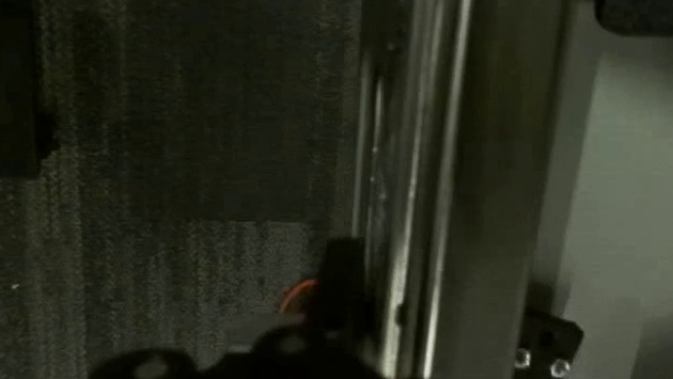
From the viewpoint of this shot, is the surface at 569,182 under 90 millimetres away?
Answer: no
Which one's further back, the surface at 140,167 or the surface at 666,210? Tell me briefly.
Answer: The surface at 140,167 sits farther back.
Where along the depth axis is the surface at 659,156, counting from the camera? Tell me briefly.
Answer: Around 209 millimetres.
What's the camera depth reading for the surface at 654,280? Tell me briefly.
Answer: The depth is 226 millimetres.
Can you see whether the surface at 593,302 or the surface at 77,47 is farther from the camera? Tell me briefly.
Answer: The surface at 77,47, it's more distant.
